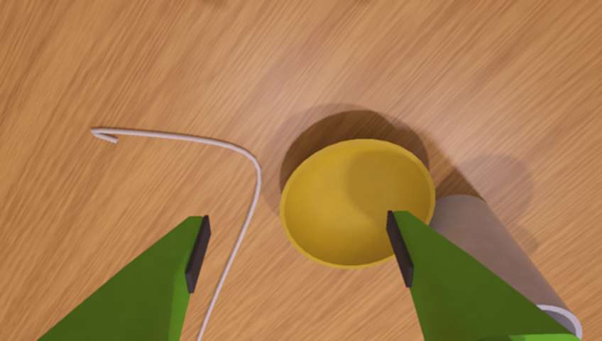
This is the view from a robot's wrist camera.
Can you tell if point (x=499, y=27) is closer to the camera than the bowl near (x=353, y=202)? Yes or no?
yes

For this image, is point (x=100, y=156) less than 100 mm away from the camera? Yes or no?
no

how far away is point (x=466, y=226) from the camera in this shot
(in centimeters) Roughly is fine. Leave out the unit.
27

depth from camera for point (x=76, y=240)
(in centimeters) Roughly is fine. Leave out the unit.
30

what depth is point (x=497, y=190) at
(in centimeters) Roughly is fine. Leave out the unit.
30

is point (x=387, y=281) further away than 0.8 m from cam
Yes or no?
no

